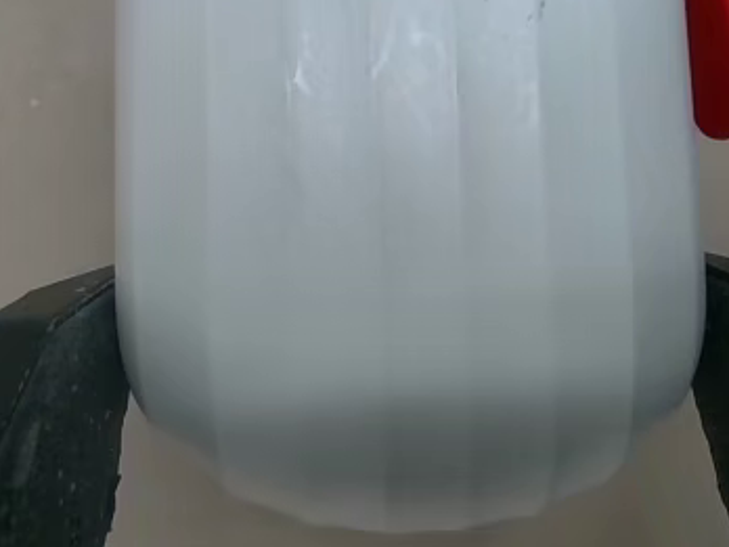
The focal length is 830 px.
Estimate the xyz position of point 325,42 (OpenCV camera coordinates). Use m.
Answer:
(-0.004, -0.022, 0.078)

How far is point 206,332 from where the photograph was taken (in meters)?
0.078

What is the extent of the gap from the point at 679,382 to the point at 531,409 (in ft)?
0.054

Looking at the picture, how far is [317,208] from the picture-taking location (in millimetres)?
76

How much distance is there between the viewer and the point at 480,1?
0.078 meters

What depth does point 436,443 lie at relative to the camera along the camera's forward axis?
78mm

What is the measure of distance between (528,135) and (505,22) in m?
0.011

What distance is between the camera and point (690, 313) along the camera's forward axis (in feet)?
0.266

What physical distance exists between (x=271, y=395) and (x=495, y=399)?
0.068ft

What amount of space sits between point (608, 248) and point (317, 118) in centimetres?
3.0

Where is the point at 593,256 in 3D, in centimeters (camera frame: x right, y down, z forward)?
(2.1, -0.2, 7.7)

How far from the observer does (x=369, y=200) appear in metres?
0.076

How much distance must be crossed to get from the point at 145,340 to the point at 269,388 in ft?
0.046

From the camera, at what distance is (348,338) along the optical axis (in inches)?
3.01

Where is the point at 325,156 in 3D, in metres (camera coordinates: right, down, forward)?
(-0.004, -0.011, 0.077)

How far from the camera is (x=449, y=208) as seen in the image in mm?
76

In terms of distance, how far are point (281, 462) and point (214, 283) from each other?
1.8cm

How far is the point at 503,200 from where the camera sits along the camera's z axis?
0.076m
